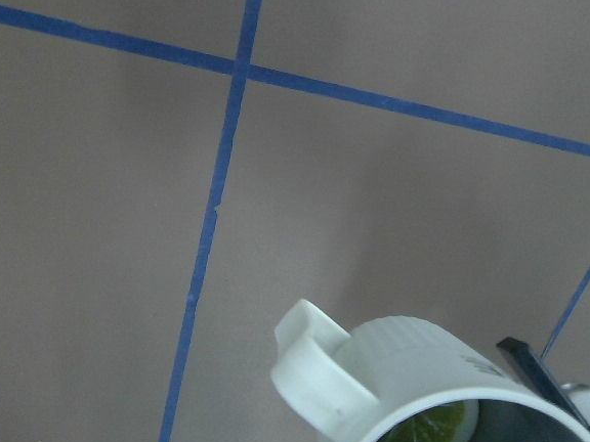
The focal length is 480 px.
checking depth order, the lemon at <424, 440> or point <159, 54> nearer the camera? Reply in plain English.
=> The lemon at <424, 440> is closer to the camera.
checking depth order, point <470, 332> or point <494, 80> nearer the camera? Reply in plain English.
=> Point <494, 80> is closer to the camera.
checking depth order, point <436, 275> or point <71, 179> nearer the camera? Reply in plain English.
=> Point <71, 179> is closer to the camera.
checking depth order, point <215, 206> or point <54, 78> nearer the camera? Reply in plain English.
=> Point <54, 78> is closer to the camera.
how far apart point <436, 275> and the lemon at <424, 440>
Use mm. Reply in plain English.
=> Around 254 mm.
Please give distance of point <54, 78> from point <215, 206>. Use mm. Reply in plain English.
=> Approximately 133 mm.
